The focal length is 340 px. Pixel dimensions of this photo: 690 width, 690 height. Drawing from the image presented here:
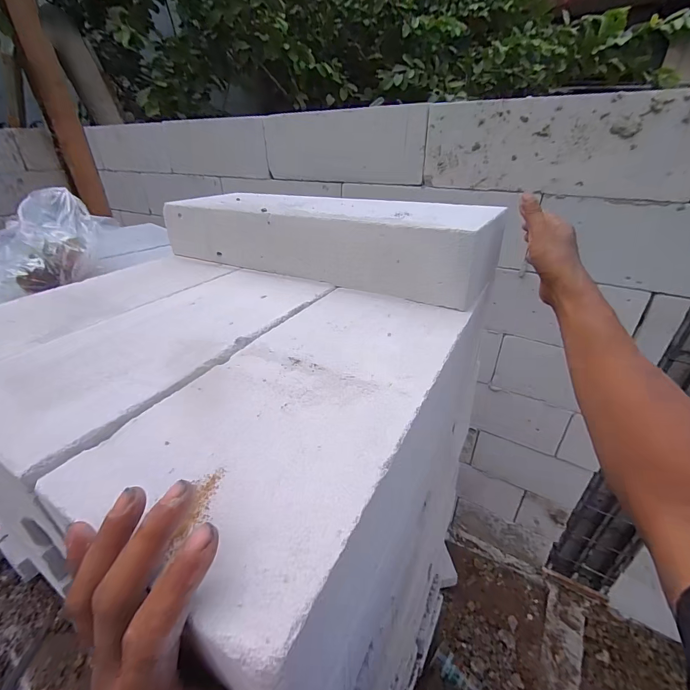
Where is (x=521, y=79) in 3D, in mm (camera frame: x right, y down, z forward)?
(1049, -1584, 2025)

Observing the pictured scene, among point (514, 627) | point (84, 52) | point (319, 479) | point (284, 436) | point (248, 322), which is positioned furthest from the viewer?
point (84, 52)

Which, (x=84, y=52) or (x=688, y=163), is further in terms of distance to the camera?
(x=84, y=52)

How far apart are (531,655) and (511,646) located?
0.205 ft

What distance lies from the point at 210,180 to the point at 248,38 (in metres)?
0.798

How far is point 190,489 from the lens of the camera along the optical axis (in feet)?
0.579

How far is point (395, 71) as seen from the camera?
6.373 ft

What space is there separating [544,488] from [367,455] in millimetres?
1267

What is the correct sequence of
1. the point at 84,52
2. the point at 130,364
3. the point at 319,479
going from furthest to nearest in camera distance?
the point at 84,52, the point at 130,364, the point at 319,479

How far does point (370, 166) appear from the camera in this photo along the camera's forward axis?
39.91 inches

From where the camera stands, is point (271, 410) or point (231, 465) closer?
point (231, 465)

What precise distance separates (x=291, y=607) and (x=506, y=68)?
9.265 ft

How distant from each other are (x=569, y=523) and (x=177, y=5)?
9.285 feet

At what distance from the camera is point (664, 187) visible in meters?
0.699

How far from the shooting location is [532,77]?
1.974m

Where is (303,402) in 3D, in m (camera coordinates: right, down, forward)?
(-0.035, 0.047, 0.284)

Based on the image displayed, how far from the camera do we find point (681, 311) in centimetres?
78.2

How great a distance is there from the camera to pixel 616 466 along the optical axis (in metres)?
0.315

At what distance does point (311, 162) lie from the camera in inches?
44.46

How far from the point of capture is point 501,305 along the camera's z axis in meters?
0.993

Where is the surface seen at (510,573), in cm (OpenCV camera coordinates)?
(65.6, 90.5, 136.6)

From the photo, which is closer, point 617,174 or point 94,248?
point 94,248

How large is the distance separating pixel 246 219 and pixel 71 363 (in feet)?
1.053
